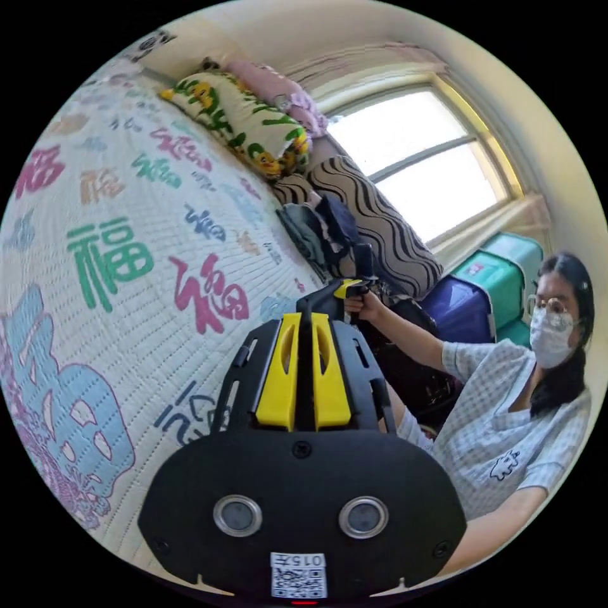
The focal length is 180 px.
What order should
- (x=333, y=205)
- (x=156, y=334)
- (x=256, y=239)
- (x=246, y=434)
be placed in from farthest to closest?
(x=333, y=205), (x=256, y=239), (x=156, y=334), (x=246, y=434)

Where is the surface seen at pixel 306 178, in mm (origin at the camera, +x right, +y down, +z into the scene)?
(7, -1073, 1217)

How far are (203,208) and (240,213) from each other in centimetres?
18.2

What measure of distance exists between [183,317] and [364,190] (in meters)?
1.479

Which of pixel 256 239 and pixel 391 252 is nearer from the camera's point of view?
pixel 256 239

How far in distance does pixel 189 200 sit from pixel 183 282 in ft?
0.826

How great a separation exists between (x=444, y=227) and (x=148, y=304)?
2544 millimetres

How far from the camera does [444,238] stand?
159.3 cm

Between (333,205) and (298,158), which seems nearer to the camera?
(333,205)

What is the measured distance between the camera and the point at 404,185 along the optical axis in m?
1.575

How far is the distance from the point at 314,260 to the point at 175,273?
841mm

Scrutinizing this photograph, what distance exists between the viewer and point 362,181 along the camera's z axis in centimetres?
116.1

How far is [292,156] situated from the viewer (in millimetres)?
1093

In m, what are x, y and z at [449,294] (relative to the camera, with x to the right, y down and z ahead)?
(1.135, -0.129, 1.140)

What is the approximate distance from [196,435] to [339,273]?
127.6cm

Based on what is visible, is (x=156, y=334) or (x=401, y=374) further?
(x=401, y=374)

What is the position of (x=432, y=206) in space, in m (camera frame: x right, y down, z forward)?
(1.497, -1.230, 1.568)

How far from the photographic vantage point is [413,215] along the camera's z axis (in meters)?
1.680

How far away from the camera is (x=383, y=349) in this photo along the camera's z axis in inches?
43.25

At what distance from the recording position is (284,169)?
1206 millimetres

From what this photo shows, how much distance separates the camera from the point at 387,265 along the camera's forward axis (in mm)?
1306

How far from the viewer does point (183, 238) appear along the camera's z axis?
28.3 centimetres

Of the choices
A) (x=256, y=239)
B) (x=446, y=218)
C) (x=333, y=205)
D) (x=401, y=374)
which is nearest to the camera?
(x=256, y=239)
